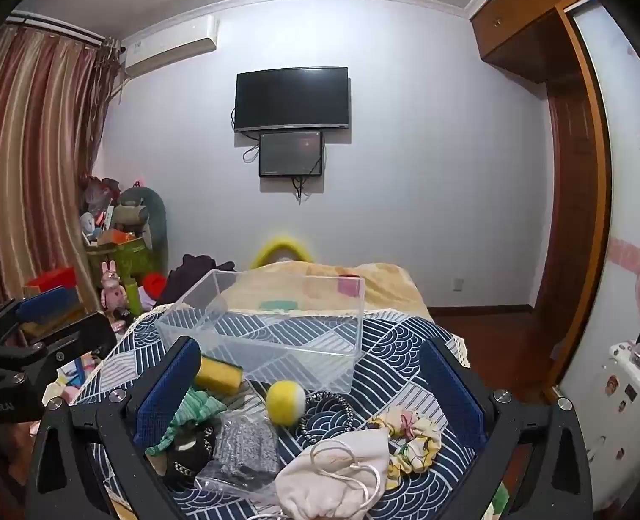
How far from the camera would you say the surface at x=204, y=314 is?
Around 0.39 m.
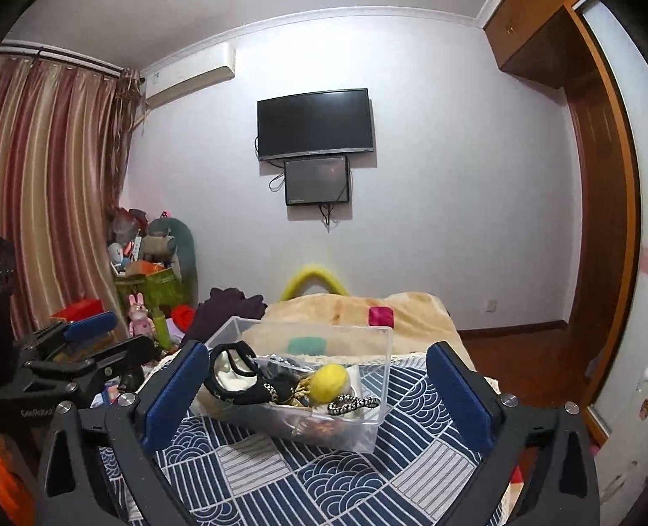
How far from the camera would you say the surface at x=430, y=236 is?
Around 1.57 m.
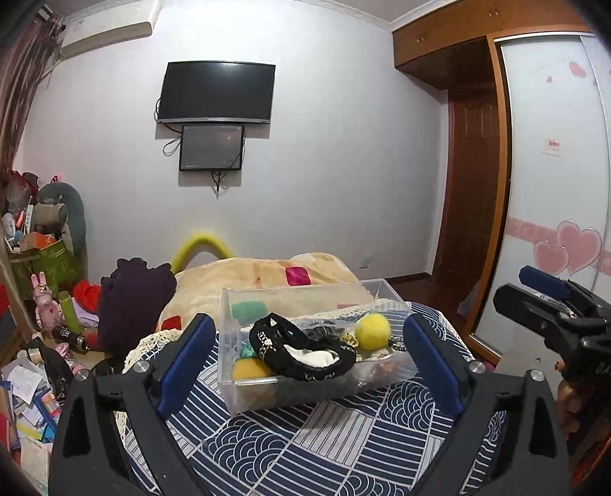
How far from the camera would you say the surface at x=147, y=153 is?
Around 1.23 m.
